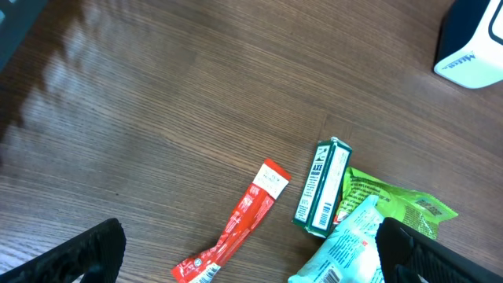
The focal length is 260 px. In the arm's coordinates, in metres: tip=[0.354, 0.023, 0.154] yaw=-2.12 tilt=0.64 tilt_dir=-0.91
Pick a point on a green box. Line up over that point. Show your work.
Green box: pixel (322, 192)
Going straight down, the gripper lands at: (207, 197)
Error right in the picture ~ 0.110 m
Error up in the picture ~ 0.006 m
Picture right, in the arm's axes = (cos(yaw), sin(yaw)) = (cos(-2.12), sin(-2.12)) = (-0.522, -0.853)
Picture up, in the arm's axes = (-sin(yaw), cos(yaw)) = (0.853, -0.522)
Move = error right * picture right + error up * picture up = 0.110 * (-0.522, -0.853) + 0.006 * (0.853, -0.522) = (-0.052, -0.097) m
New position = tip + move = (0.354, 0.023) + (-0.052, -0.097) = (0.302, -0.074) m
Length of the move = sqrt((-0.052)**2 + (-0.097)**2) = 0.110 m
Already lined up (within 0.02 m)? 0.110 >= 0.02, so no
